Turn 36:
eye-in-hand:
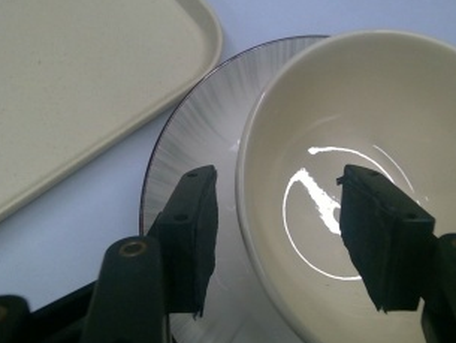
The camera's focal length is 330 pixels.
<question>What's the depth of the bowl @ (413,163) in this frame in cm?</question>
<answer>14.5 cm</answer>
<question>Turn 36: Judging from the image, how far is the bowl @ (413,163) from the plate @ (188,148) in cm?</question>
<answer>10.5 cm</answer>
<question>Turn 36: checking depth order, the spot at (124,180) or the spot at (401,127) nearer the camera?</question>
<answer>the spot at (401,127)</answer>
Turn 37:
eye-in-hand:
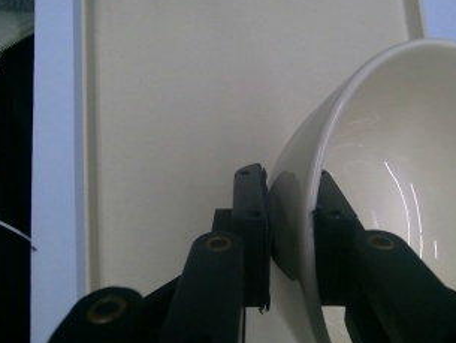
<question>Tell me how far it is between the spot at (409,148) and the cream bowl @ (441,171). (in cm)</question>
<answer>1.6 cm</answer>
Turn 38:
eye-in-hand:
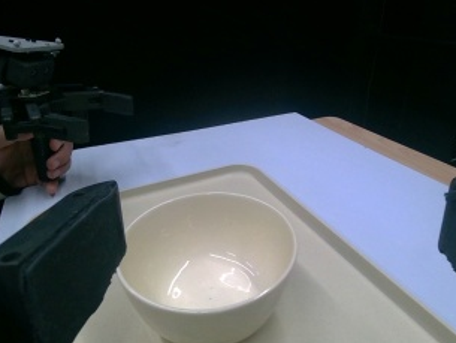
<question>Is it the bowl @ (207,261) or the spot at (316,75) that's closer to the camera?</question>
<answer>the bowl @ (207,261)</answer>
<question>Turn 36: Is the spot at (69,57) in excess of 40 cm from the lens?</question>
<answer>no</answer>
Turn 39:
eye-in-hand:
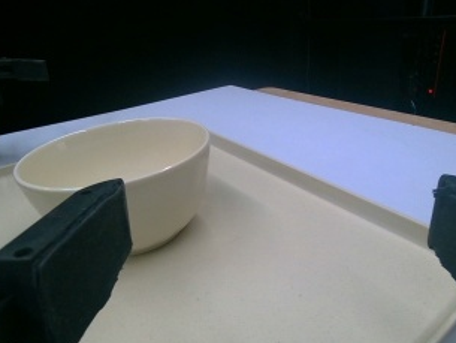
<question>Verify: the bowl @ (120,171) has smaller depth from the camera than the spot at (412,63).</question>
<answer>yes</answer>
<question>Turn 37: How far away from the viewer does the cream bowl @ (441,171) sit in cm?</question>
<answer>12.6 cm</answer>
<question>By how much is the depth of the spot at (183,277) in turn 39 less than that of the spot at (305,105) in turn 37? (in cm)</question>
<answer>5.5 cm</answer>
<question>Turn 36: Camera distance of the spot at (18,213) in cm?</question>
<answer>15.5 cm</answer>
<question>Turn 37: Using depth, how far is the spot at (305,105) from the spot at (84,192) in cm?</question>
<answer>16.8 cm</answer>
